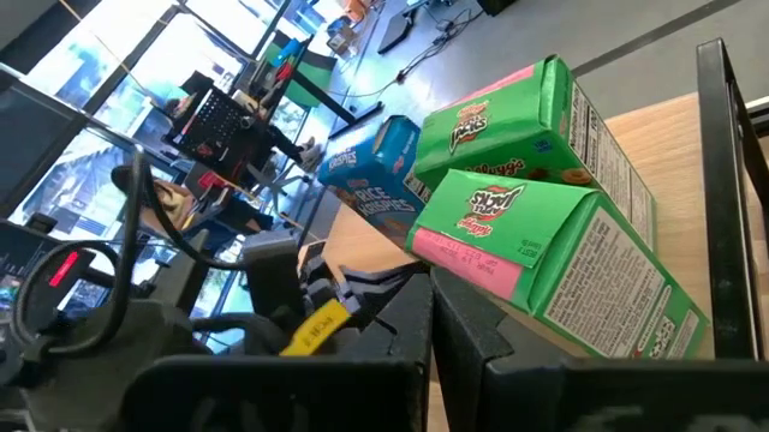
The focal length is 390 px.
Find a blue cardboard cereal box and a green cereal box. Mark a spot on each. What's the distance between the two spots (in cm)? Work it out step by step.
Blue cardboard cereal box: pixel (367, 173), depth ~ 22.2 cm
Green cereal box: pixel (535, 239), depth ~ 11.6 cm
Difference in the image plane ~ 6.5 cm
Depth difference = 22.2 - 11.6 = 10.6 cm
Total distance = sqrt(difference in the image plane**2 + depth difference**2) = sqrt(6.5**2 + 10.6**2) = 12.4 cm
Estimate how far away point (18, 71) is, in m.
2.81
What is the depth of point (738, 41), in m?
1.28
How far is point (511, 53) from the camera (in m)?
2.13
